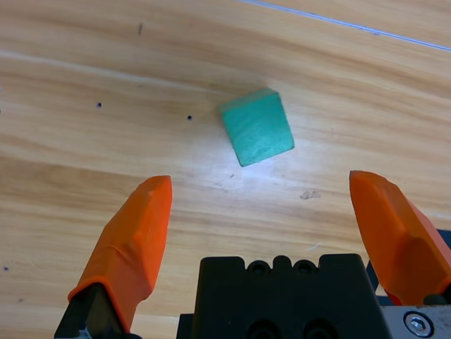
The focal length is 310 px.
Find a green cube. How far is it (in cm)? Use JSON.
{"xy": [254, 118], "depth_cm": 20.3}
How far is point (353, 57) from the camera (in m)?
0.237
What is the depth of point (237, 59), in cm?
22.9
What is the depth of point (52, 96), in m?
0.224
